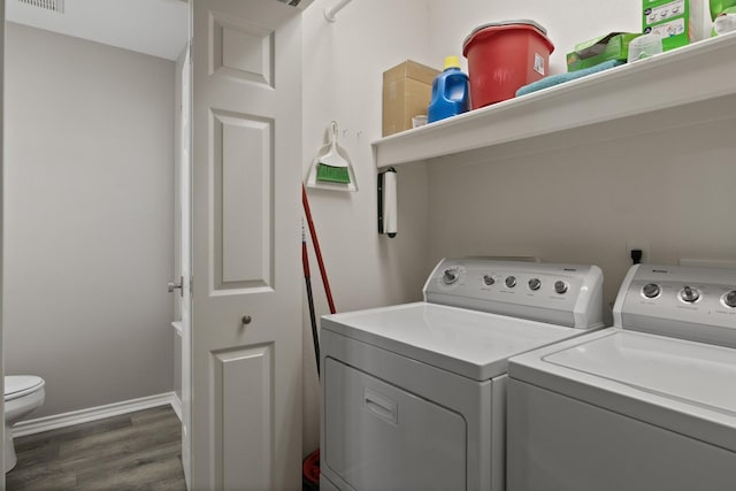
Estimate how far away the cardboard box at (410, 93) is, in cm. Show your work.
Edge pixels: (410, 60), (386, 136)
True span ≈ 40.0 cm
Span in the image = √((410 - 386)² + (136 - 60)²) = 80 px
Focal length ≈ 400 px
Distance from the camera = focal length × true span / span in the image = 400 × 40.0 / 80 = 200.0 cm
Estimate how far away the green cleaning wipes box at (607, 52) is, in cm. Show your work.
Edge pixels: (567, 71), (640, 33)
True span ≈ 28.2 cm
Span in the image = √((640 - 567)² + (71 - 33)²) = 82 px
Distance from the camera = focal length × true span / span in the image = 400 × 28.2 / 82 = 137.6 cm
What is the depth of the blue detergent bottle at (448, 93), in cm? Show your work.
Edge pixels: (448, 56), (448, 118)
True span ≈ 27.4 cm
Span in the image = 118 - 56 = 62 px
Distance from the camera = focal length × true span / span in the image = 400 × 27.4 / 62 = 176.8 cm
